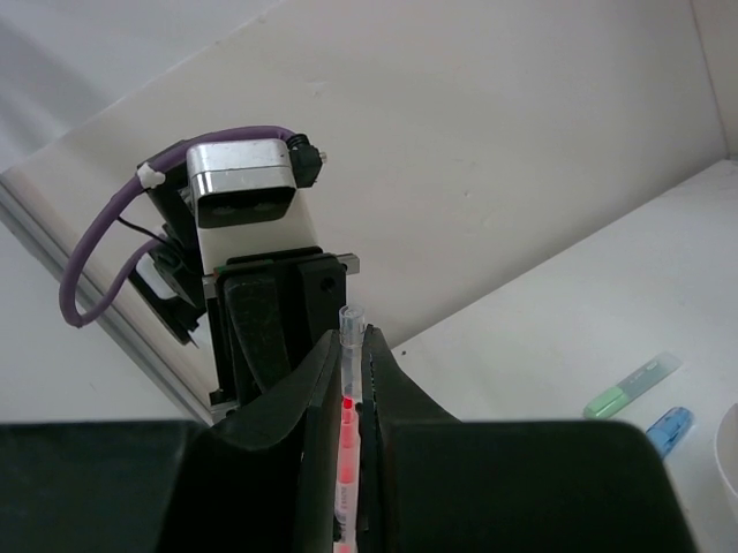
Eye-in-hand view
**What's the range from the camera to the spot at pixel (2, 372)?**
Roughly 74.4 cm.

**What's the range from the camera to the green marker at pixel (629, 384)?**
Roughly 49.9 cm.

**What's the range from the camera to the blue marker at pixel (669, 429)?**
Roughly 43.2 cm.

**What's the range from the camera to the spot at pixel (371, 353)?**
Roughly 11.6 cm.

**What's the range from the camera to the spot at pixel (358, 114)?**
Roughly 68.7 cm.

**What's the range from the camera to the spot at pixel (597, 31)?**
Roughly 70.3 cm.

**Depth to the spot at pixel (608, 73), please.**
Roughly 72.8 cm.

**How much is the distance from the green marker at pixel (629, 384) to the blue marker at pixel (669, 429)?**
Roughly 7.2 cm.

